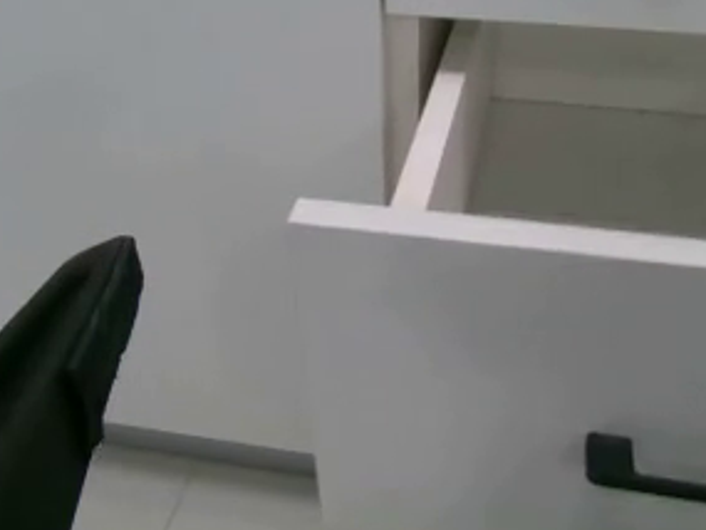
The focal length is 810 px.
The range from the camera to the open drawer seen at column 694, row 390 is 33cm.
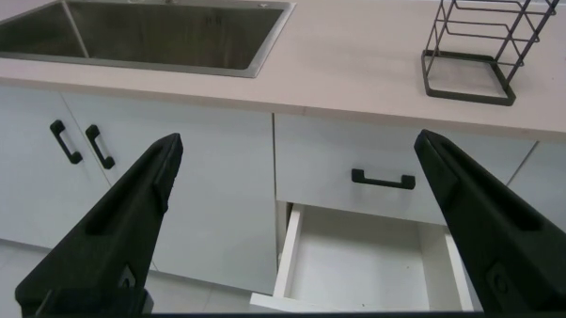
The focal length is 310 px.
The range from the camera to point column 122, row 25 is 89cm.
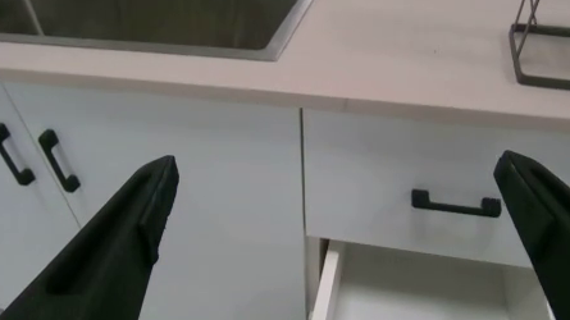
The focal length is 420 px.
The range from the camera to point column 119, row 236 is 10cm.
